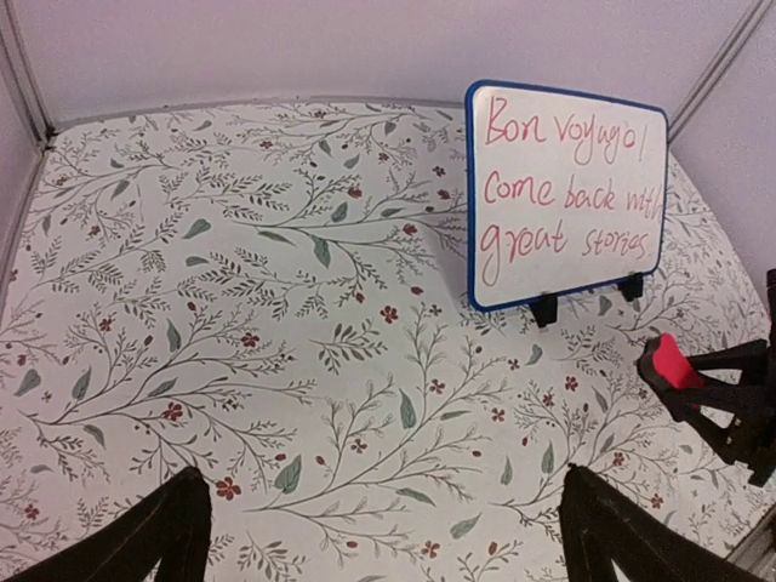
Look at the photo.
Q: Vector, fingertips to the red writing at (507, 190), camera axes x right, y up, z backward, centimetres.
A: (10.9, 13.6, -25.8)
